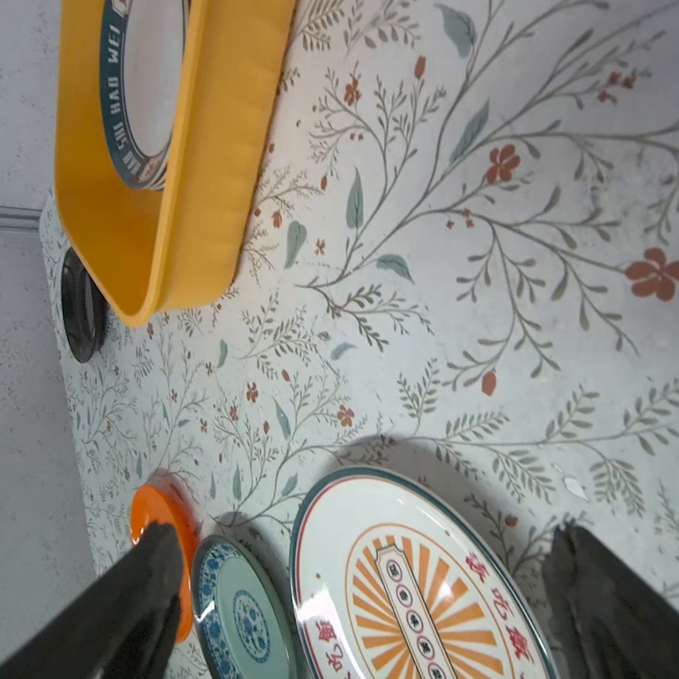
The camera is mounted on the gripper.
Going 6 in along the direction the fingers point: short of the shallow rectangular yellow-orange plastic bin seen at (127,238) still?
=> Yes
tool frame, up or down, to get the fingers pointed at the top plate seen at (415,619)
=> Down
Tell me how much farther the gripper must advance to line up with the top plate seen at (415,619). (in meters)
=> About 0.07 m
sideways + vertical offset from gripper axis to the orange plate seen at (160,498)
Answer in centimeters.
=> 21 cm to the left, 26 cm down
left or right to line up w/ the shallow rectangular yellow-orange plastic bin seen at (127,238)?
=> Left
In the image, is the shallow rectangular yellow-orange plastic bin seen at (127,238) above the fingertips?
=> Yes
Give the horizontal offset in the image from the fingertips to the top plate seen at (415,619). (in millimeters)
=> 25 mm to the right
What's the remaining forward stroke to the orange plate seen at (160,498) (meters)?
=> About 0.24 m
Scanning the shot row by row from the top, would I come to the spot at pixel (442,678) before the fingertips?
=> No
